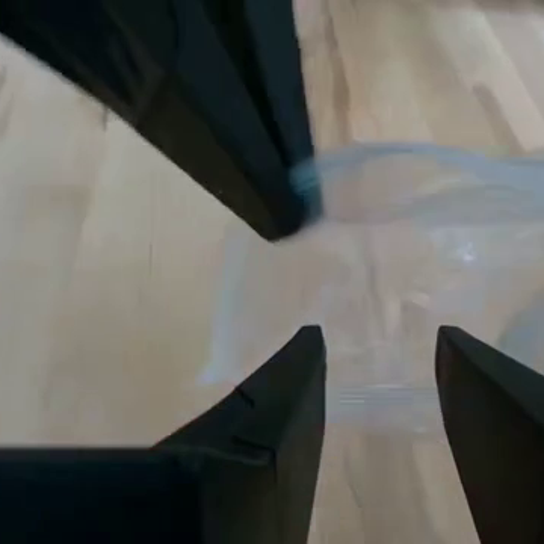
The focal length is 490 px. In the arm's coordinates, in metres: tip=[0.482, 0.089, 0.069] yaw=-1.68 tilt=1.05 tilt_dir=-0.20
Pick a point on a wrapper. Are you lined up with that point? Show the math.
Wrapper: at (520, 180)
Going straight down, the gripper lands at: (335, 463)
Offset right in the image ≈ 0.106 m
Offset up in the image ≈ 0.163 m
Image right, in the arm's axes = (cos(yaw), sin(yaw)) = (cos(-1.68), sin(-1.68)) = (-0.109, -0.994)
Image up, in the arm's axes = (-sin(yaw), cos(yaw)) = (0.994, -0.109)
Move = offset right × image right + offset up × image up = 0.106 × (-0.109, -0.994) + 0.163 × (0.994, -0.109) = (0.150, -0.123) m
New position = tip + move = (0.482, 0.089) + (0.150, -0.123) = (0.632, -0.034) m
Distance to move = √(0.150² + (-0.123)²) = 0.194 m
Lined up (within 0.02 m)? 0.194 ≥ 0.02, so no
